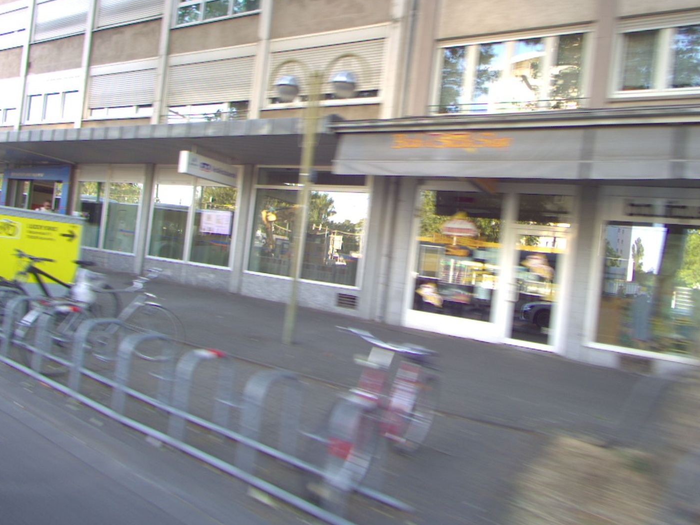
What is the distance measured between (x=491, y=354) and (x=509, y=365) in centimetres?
70

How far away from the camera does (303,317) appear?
32.7 feet

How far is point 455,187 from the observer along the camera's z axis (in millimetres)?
9538

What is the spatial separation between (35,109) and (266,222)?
448 inches

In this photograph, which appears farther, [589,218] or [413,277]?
[413,277]

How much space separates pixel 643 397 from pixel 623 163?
293 centimetres

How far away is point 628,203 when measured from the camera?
8065mm

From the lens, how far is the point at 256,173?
12178 mm

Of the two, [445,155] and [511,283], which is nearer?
[445,155]

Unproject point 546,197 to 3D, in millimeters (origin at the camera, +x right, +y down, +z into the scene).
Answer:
(3746, -1185, 9326)

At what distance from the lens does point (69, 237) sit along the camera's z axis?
25.4 feet

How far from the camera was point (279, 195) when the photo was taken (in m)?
12.6

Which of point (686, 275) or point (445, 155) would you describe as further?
point (686, 275)

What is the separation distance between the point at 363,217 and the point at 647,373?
244 inches

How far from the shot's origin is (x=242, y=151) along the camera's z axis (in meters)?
10.8

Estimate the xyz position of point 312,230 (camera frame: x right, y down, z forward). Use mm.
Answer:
(-893, -738, 11867)

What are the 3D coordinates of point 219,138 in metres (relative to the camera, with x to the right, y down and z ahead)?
(-2.55, -2.35, 9.78)

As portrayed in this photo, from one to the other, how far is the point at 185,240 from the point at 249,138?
4.96 metres

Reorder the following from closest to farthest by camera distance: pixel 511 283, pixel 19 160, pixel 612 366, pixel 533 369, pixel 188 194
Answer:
pixel 533 369 → pixel 612 366 → pixel 511 283 → pixel 188 194 → pixel 19 160

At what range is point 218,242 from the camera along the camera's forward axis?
12733 millimetres

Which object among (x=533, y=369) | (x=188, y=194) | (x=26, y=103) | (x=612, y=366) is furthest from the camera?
(x=26, y=103)

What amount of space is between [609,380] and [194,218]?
1045 cm

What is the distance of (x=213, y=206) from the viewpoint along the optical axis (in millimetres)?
13467
